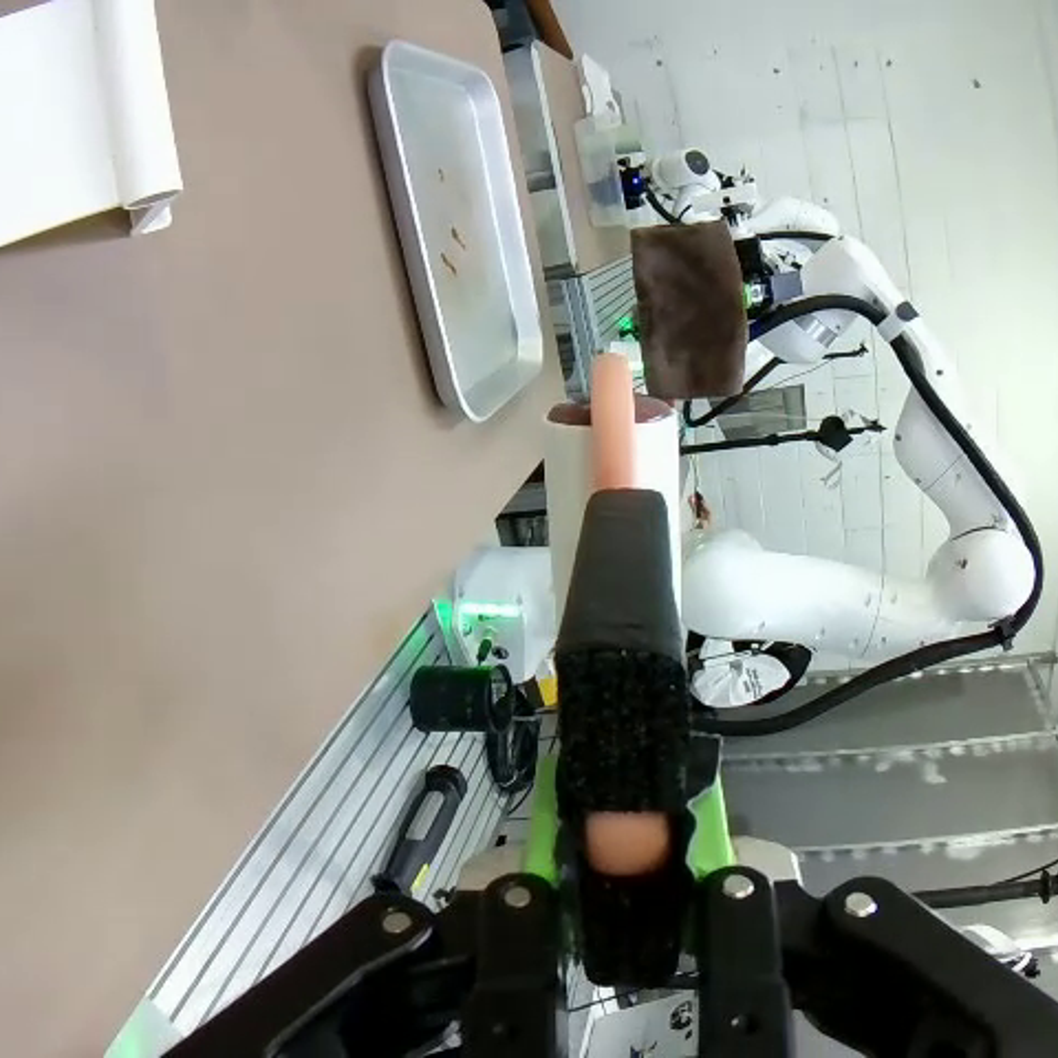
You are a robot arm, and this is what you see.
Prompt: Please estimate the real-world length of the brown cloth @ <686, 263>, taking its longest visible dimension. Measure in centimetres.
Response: 15.9

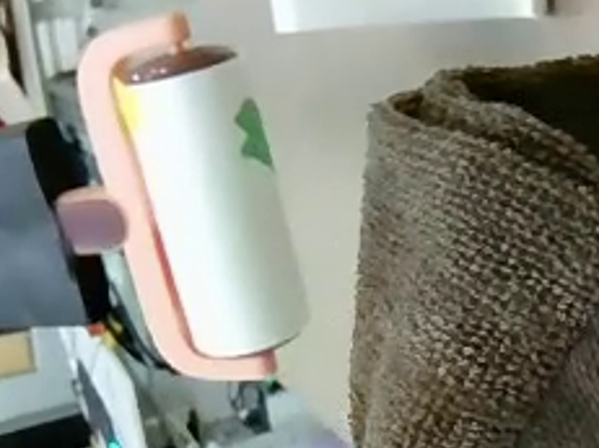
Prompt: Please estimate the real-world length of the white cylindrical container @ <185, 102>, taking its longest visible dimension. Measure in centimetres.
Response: 11.4

